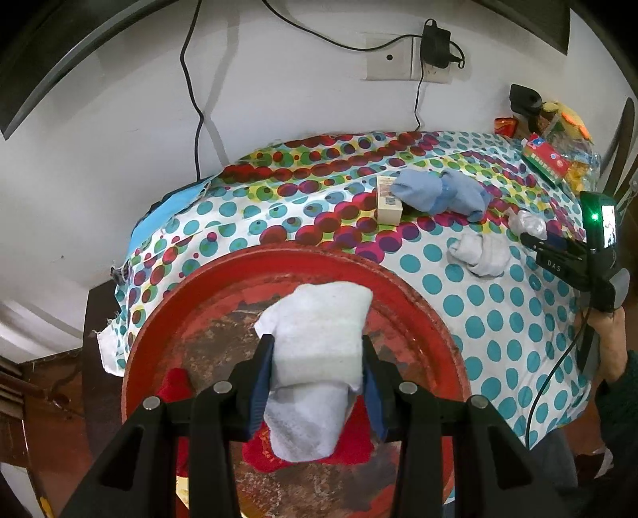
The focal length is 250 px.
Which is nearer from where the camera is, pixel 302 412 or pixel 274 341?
pixel 302 412

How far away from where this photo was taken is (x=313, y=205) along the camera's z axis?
30.7cm

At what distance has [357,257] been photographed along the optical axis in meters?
0.222

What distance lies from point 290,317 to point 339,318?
0.93 inches

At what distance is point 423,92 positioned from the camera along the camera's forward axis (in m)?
0.310

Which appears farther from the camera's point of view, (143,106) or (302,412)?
(143,106)

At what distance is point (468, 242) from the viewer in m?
0.225

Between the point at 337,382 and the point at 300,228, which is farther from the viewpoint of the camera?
the point at 300,228

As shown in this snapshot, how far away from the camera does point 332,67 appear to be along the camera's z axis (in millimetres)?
258

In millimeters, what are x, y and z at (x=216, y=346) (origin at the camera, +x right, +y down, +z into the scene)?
(-101, 74, 229)

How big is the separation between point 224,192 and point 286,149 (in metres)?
0.115

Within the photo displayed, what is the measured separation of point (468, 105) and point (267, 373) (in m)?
0.564

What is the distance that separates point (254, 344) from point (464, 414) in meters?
0.200

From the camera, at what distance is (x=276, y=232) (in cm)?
29.2

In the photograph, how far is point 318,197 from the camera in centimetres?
31.5

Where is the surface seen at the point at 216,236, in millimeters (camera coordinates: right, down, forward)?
(-124, -48, 287)

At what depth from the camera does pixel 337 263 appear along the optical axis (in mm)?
229
